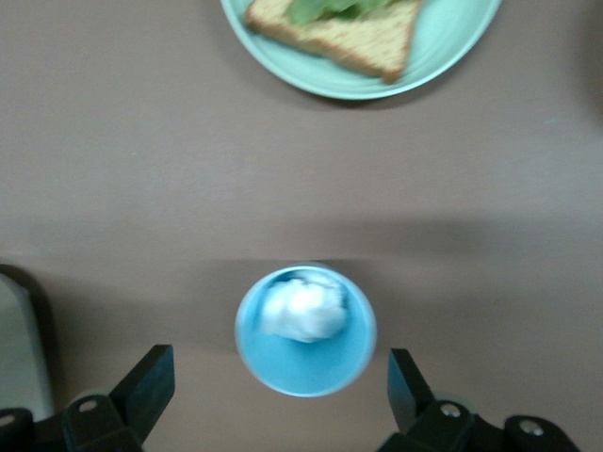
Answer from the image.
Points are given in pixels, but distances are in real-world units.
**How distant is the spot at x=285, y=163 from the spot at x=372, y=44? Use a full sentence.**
Going straight from the spot at x=372, y=44 to the spot at x=285, y=163 covers 10.2 cm.

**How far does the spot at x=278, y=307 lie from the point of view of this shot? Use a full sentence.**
The spot at x=278, y=307 appears at a camera distance of 24.2 cm.

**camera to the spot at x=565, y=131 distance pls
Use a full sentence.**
The range from the camera to the spot at x=565, y=131 is 26.9 cm.

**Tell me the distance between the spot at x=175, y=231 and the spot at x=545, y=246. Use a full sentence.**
The straight-line distance between the spot at x=175, y=231 and the spot at x=545, y=246 is 28.5 cm.

